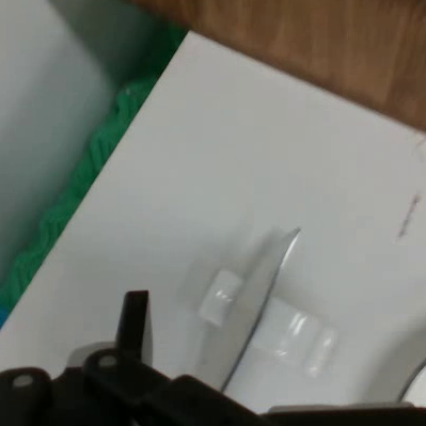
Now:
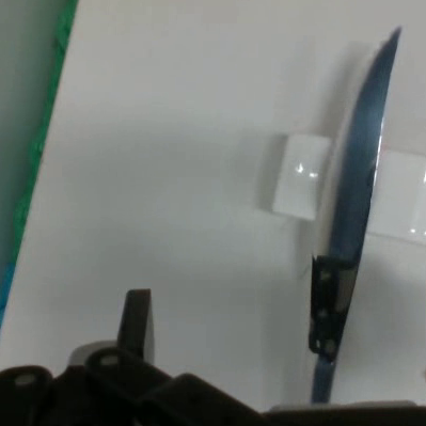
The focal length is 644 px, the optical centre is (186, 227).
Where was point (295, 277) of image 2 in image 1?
[200, 362]
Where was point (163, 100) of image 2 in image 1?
[151, 223]
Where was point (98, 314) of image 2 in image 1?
[63, 350]
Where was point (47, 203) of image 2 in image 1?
[53, 265]
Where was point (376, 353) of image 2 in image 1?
hidden
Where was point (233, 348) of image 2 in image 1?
hidden
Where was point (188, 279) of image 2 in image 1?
hidden
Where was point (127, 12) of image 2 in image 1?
[145, 161]
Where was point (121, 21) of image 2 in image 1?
[139, 166]
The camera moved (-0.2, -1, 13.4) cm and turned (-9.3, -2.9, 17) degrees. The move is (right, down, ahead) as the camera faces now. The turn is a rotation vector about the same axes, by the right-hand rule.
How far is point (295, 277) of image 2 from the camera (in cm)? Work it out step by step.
Same point in image 1: (200, 362)
Lens distortion: small
With the camera's turn undone = (200, 362) rotated by (9.3, 2.9, -17) degrees = (255, 243)
Shift in x = 255 - 295 = -40 px
Pixels from centre = 255 - 186 = 69 px
Depth = (focal length * move right - pixels from centre * move ahead) / shift = (644 * (-0.2) - 69 * 13.4) / (-40) = (-128.8 - 924.6) / (-40) = -1053.4 / (-40) = 26.3 cm
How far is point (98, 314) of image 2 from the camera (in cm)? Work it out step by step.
Same point in image 1: (63, 350)
Lens distortion: small
With the camera's turn undone = (63, 350) rotated by (9.3, 2.9, -17) degrees = (123, 270)
Shift in y = 270 - 314 = -44 px
Pixels from centre = 270 - 227 = 43 px
Depth = (focal length * move down - pixels from centre * move ahead) / shift = (644 * (-1) - 43 * 13.4) / (-44) = (-644 - 576.2) / (-44) = -1220.2 / (-44) = 27.7 cm
